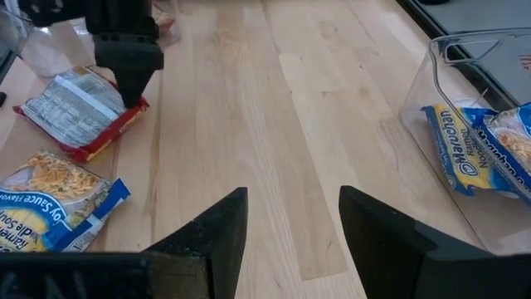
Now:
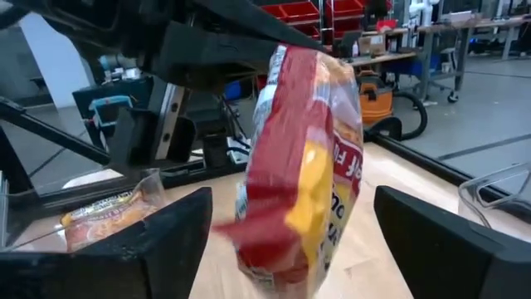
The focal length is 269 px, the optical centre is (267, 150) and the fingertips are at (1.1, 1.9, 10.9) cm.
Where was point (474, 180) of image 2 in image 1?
[448, 37]
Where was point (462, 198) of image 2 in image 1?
[430, 50]
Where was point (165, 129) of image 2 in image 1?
out of view
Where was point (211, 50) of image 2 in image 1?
out of view
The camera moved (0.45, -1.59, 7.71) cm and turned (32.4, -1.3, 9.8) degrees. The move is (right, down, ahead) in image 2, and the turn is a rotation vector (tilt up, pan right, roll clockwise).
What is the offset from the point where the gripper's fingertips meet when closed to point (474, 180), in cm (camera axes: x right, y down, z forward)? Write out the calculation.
Same point in image 1: (448, 37)
Lens distortion: small
With the camera's turn undone = (448, 37) rotated by (-32.4, 1.3, -9.8) degrees = (432, 167)
Shift in x = 432 − 474 = -42 px
Pixels from centre = 432 − 267 = 165 px
Depth = (focal length × move right − pixels from centre × move ahead) ÷ shift = (269 × 0.45 − 165 × 7.71) ÷ (-42) = (121.05 − 1272.15) ÷ (-42) = -1151.1 ÷ (-42) = 27.4 cm
Right of the camera ≈ 21.4 cm
Down from the camera ≈ 3.1 cm
From the fingertips = (right, down, depth) − fingertips = (21.4, 3.1, 27.4) − (1.1, 1.9, 10.9) = (20.3, 1.2, 16.5) cm
Between the fingers? no
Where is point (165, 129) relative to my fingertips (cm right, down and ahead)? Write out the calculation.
Same point in image 1: out of view, so can't triangulate
Depth by eye ≈ 16.7 cm
Right of the camera = (x − centre x) × depth ÷ focal length = (165 − 267) × 16.7 ÷ 269 = -6.3 cm
Down from the camera = (y − centre y) × depth ÷ focal length = (129 − 150) × 16.7 ÷ 269 = -1.3 cm
From the fingertips = (right, down, depth) − fingertips = (-6.3, -1.3, 16.7) − (1.1, 1.9, 10.9) = (-7.4, -3.2, 5.8) cm
Between the fingers? no
